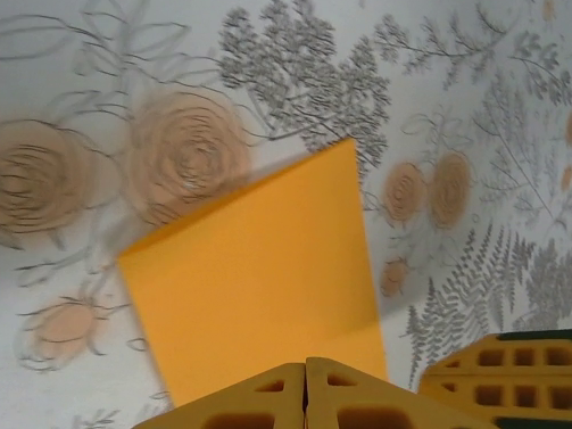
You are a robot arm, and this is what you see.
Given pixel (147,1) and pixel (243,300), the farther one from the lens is pixel (243,300).
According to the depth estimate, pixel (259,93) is 14.0 centimeters from the camera.
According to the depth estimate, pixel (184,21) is 12.1 centimeters from the camera.
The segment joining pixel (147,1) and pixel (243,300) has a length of 9.3 centimeters.
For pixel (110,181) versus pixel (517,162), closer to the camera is pixel (110,181).
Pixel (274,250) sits 15.5 centimeters from the camera.
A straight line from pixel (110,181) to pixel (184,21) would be 4.7 centimeters long.
